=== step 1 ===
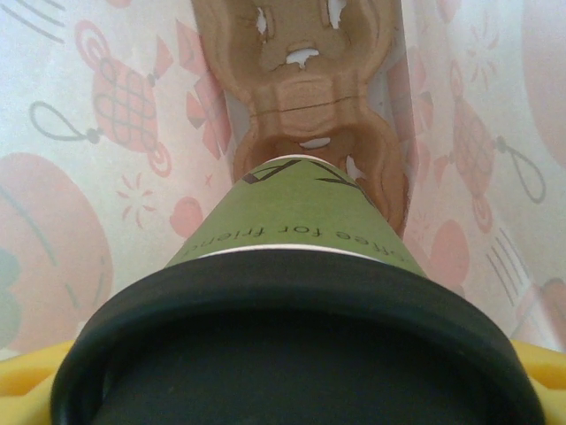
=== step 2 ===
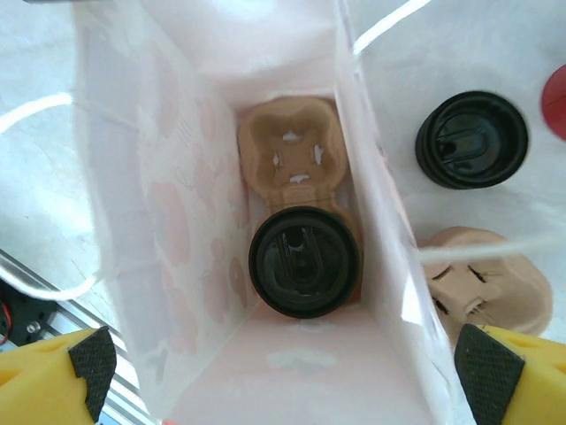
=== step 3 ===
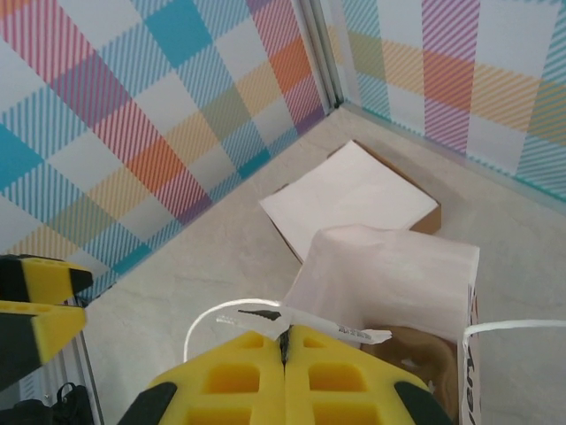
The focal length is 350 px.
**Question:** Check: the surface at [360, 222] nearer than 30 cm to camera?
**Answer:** no

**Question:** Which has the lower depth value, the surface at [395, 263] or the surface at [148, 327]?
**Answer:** surface at [395, 263]

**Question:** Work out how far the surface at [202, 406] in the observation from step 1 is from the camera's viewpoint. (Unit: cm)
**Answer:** 4.6

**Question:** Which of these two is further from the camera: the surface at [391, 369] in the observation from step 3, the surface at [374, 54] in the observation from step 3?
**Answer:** surface at [374, 54] in the observation from step 3

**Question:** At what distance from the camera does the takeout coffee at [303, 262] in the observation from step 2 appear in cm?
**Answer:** 27.0

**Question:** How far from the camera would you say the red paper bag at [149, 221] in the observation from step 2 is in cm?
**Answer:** 19.0

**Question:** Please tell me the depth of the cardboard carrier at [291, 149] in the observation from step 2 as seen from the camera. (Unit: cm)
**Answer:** 39.1

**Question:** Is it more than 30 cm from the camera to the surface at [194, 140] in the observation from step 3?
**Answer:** yes

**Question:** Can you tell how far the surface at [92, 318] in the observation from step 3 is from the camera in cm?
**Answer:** 66.2

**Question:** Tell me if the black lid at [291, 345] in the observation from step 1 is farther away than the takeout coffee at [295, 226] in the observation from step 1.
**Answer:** no

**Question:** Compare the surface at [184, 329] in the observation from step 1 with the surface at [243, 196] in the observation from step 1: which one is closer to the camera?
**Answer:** surface at [184, 329] in the observation from step 1

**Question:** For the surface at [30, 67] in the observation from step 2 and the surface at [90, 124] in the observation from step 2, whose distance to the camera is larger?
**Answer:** surface at [30, 67] in the observation from step 2

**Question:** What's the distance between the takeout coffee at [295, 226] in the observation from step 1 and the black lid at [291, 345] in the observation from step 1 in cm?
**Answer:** 2.6

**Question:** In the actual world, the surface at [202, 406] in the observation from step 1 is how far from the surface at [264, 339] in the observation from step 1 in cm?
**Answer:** 1.2

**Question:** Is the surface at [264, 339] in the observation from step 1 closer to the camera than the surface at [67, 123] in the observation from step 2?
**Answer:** yes

